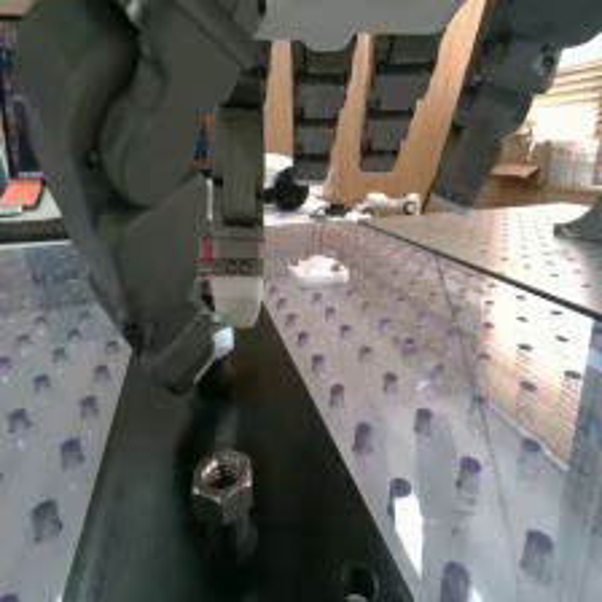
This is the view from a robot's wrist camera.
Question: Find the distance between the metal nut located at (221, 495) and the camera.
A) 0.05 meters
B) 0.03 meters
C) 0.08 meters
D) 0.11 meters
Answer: C)

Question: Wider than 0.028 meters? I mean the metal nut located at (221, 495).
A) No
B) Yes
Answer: A)

